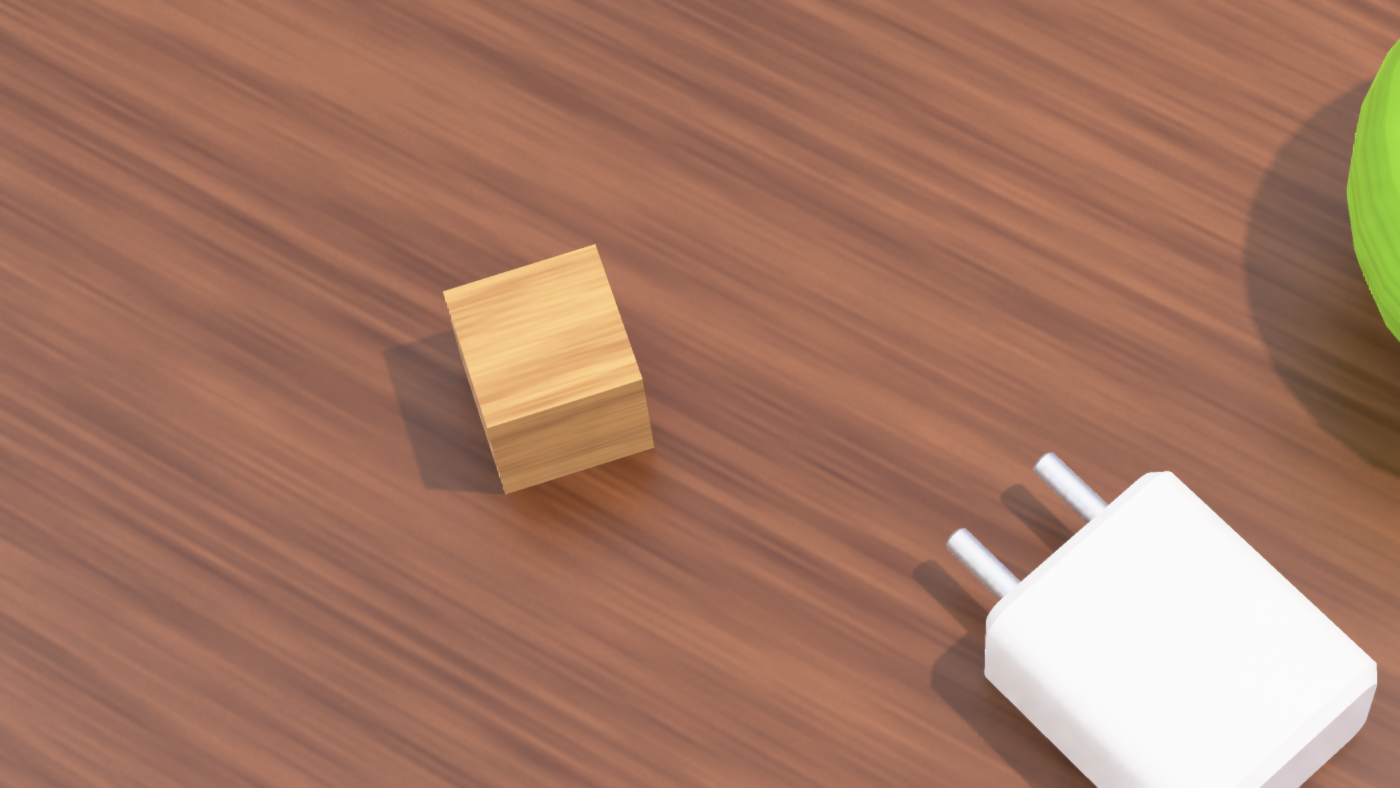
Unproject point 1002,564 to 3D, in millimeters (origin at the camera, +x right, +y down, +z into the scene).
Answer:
(47, 26, 545)

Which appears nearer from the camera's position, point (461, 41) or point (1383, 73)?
point (1383, 73)

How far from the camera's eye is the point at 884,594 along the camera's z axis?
1.834 ft

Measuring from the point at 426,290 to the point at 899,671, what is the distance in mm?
104

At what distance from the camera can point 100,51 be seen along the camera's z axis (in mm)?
612

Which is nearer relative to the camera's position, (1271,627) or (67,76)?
(1271,627)

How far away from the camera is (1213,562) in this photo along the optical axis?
530mm

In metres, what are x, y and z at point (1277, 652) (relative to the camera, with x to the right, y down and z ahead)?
(0.086, 0.039, 0.523)

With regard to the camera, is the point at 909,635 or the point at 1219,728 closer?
the point at 1219,728

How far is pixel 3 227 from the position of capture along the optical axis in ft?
1.962

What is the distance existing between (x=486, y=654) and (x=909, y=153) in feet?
0.371

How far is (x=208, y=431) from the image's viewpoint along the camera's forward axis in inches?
22.79

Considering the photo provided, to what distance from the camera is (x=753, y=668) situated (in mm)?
555

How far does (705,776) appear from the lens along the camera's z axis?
1.796ft

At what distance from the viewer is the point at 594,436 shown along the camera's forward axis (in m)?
0.562

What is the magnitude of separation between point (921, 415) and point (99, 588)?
136mm

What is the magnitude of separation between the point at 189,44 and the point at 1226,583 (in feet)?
0.683

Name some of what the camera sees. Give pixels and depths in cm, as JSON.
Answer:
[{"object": "plug", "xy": [1168, 647], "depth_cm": 52.5}]
